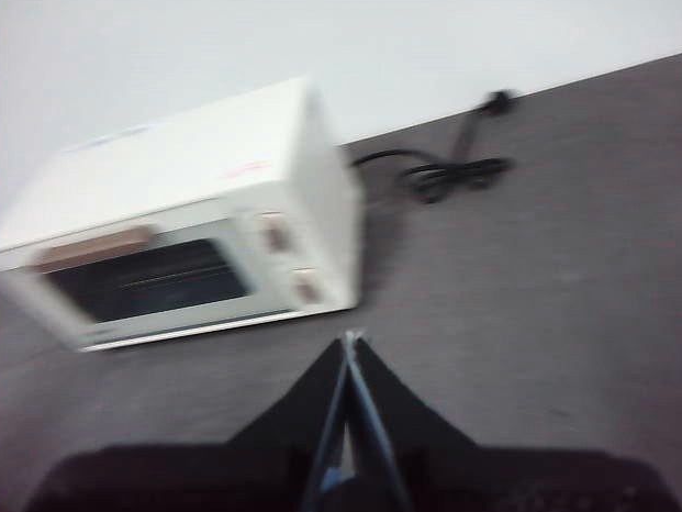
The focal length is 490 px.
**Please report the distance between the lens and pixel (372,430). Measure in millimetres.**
Its depth is about 88 millimetres.

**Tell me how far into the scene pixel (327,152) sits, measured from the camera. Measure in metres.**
Depth: 0.554 metres.

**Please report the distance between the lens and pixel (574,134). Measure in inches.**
Its depth is about 25.7 inches.

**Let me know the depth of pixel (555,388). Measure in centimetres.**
It's 42.1 centimetres away.

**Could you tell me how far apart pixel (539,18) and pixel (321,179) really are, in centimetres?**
Best guess: 42.7 centimetres.

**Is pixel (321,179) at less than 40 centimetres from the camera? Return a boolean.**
False

